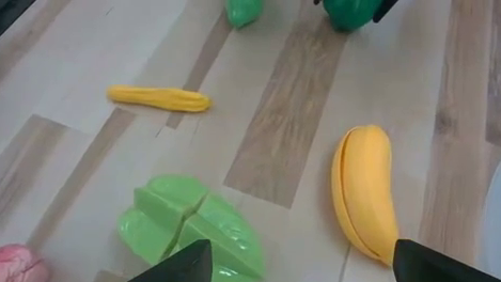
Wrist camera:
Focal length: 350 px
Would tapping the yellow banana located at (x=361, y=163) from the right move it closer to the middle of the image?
yes
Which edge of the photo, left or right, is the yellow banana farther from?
left
